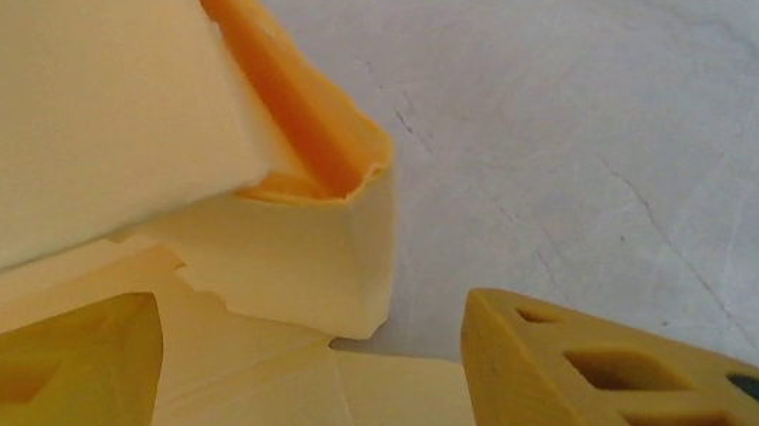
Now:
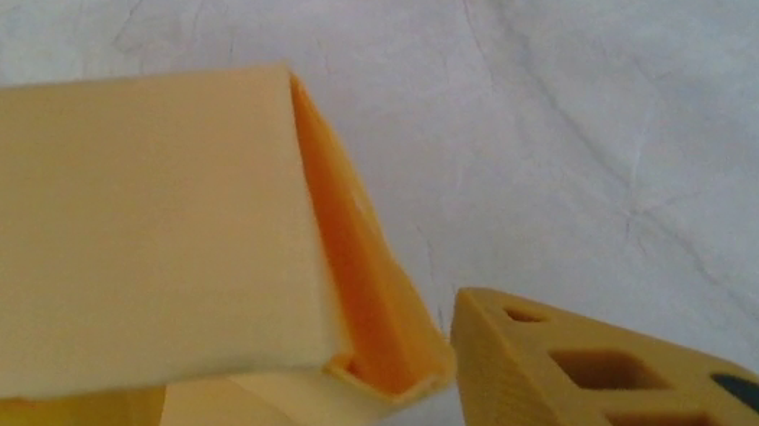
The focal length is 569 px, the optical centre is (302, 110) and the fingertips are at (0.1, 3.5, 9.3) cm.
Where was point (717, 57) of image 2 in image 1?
out of view
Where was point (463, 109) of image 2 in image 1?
out of view
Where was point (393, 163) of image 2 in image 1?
[309, 9]
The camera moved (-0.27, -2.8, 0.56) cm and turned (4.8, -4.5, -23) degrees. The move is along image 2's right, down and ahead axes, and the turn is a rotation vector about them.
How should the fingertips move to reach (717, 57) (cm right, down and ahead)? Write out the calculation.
Same point in image 1: out of view, so can't triangulate
Depth by eye ≈ 20.5 cm
Right of the camera ≈ 15.2 cm
Down from the camera ≈ -1.9 cm
From the fingertips = (right, down, depth) - fingertips = (15.2, -1.9, 20.5) - (0.1, 3.5, 9.3) = (15.1, -5.4, 11.2) cm
Is that point where the fingertips would close? no
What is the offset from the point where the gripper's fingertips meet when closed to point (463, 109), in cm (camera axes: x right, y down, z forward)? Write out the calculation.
Same point in image 1: out of view, so can't triangulate
Depth by eye ≈ 19.1 cm
Right of the camera = (x - centre x) · depth / focal length = (463 - 302) · 19.1 / 569 = 5.4 cm
Down from the camera = (y - centre y) · depth / focal length = (109 - 110) · 19.1 / 569 = 0.0 cm
From the fingertips = (right, down, depth) - fingertips = (5.4, 0.0, 19.1) - (0.1, 3.5, 9.3) = (5.3, -3.5, 9.8) cm
Is that point where the fingertips would close? no
